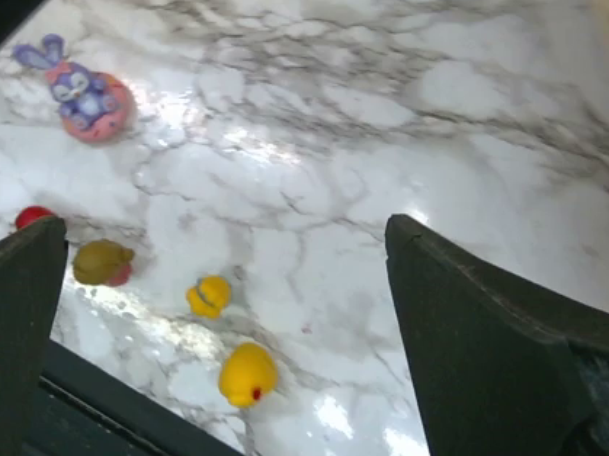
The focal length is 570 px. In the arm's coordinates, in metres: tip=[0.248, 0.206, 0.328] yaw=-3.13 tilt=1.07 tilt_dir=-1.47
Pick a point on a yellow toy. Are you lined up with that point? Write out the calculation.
Yellow toy: pixel (250, 373)
Spot straight below the gripper: (304, 252)
Gap right in the picture ≈ -0.037 m
Gap up in the picture ≈ -0.086 m
Picture right, in the arm's axes = (cos(yaw), sin(yaw)) = (cos(-3.13), sin(-3.13)) = (-1.000, -0.012)
Picture up, in the arm's axes = (-sin(yaw), cos(yaw)) = (0.012, -1.000)
Move = gap right · picture right + gap up · picture up = -0.037 · (-1.000, -0.012) + (-0.086) · (0.012, -1.000) = (0.036, 0.086) m
Goal = tip + move = (0.248, 0.206) + (0.036, 0.086) = (0.284, 0.292) m
Length of the move = √(0.036² + 0.086²) = 0.093 m
Lined up (within 0.02 m)? 0.093 ≥ 0.02, so no
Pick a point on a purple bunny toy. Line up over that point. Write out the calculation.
Purple bunny toy: pixel (92, 99)
Spot straight below the gripper: (304, 252)
Gap right in the picture ≈ -0.172 m
Gap up in the picture ≈ 0.128 m
Picture right, in the arm's axes = (cos(yaw), sin(yaw)) = (cos(-3.13), sin(-3.13)) = (-1.000, -0.012)
Picture up, in the arm's axes = (-sin(yaw), cos(yaw)) = (0.012, -1.000)
Move = gap right · picture right + gap up · picture up = -0.172 · (-1.000, -0.012) + 0.128 · (0.012, -1.000) = (0.174, -0.126) m
Goal = tip + move = (0.248, 0.206) + (0.174, -0.126) = (0.422, 0.080) m
Length of the move = √(0.174² + (-0.126)²) = 0.215 m
Lined up already (within 0.02 m)? 0.215 ≥ 0.02, so no
